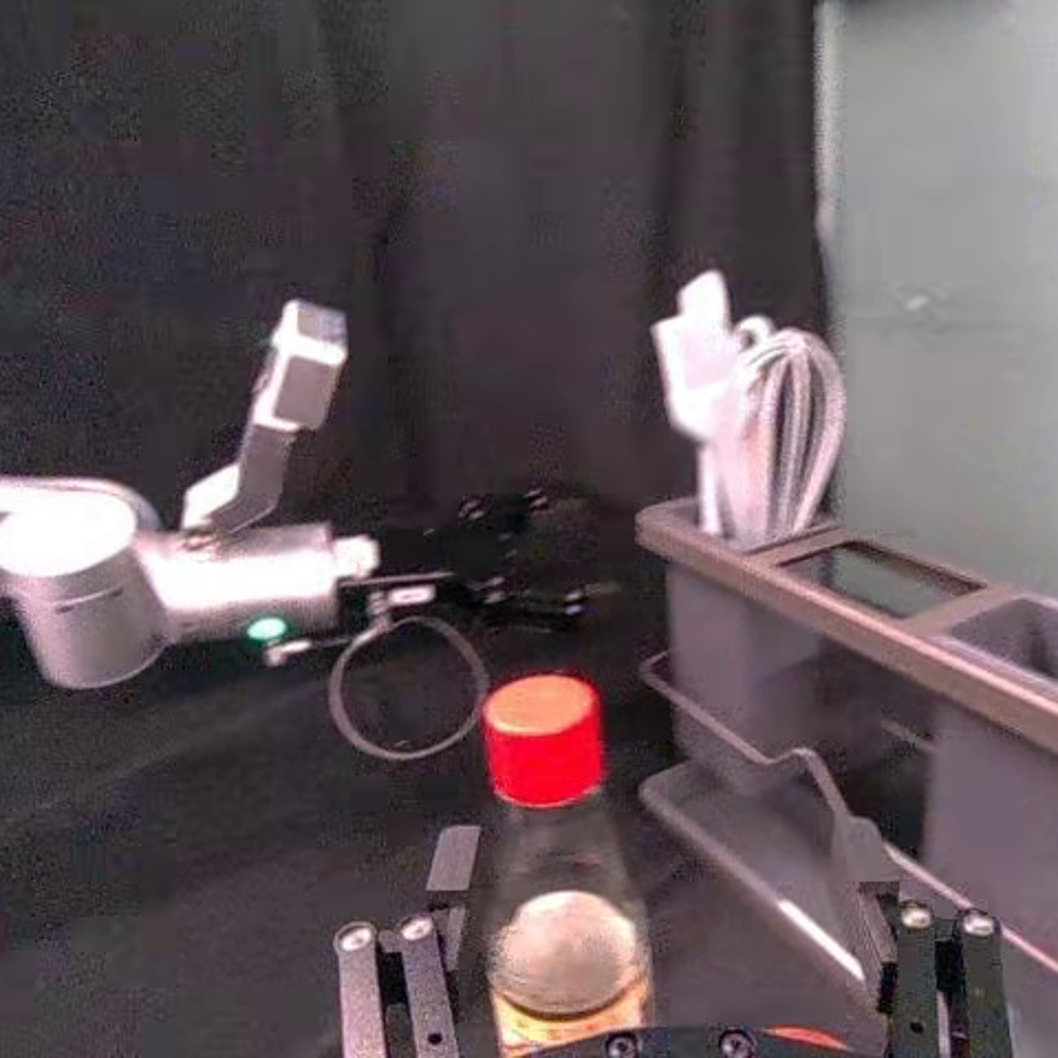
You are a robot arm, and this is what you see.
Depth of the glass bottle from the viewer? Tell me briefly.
Looking through the camera, the glass bottle is about 8.6 inches away.

